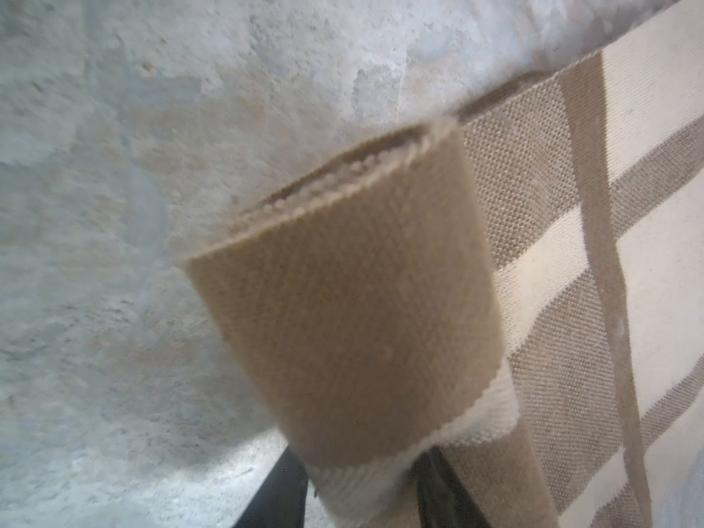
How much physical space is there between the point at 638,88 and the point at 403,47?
13.6 centimetres

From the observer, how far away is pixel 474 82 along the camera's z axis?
0.387 ft

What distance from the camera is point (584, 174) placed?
14.0 cm

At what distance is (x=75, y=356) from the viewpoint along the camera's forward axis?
3.25 inches

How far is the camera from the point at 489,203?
0.117 m

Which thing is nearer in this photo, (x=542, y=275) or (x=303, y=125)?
(x=303, y=125)

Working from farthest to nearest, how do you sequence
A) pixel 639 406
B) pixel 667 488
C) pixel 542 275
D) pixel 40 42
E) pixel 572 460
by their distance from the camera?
pixel 667 488 → pixel 639 406 → pixel 572 460 → pixel 542 275 → pixel 40 42

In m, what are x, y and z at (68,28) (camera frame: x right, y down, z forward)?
(-0.068, -0.053, 0.077)

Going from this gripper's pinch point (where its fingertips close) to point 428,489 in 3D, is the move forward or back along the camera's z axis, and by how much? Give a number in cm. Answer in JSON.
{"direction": "back", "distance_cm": 2.3}

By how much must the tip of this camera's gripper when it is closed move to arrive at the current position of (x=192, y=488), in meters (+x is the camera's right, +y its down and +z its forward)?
(-0.056, 0.014, 0.002)

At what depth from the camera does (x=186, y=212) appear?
8.9 cm

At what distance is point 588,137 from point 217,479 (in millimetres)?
205

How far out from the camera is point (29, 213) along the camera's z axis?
0.077 meters

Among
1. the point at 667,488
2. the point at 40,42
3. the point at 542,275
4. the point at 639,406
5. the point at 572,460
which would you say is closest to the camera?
the point at 40,42

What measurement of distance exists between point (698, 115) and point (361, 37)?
216mm

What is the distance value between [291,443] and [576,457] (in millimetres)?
177

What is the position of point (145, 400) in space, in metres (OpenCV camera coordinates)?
(-0.060, 0.038, 0.089)

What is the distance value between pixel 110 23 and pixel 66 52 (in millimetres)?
12

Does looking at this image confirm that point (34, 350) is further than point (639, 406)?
No

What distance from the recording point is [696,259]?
0.628 feet

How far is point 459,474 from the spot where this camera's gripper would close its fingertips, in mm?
33

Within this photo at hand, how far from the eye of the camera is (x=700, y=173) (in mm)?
180

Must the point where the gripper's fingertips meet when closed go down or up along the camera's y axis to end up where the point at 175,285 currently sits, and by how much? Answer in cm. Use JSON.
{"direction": "up", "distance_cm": 4.7}

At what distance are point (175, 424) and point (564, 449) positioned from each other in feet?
0.629

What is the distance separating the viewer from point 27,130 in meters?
0.076

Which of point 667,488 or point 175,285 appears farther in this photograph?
point 667,488

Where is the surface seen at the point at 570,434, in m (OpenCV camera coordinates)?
(0.123, 0.090, 0.157)
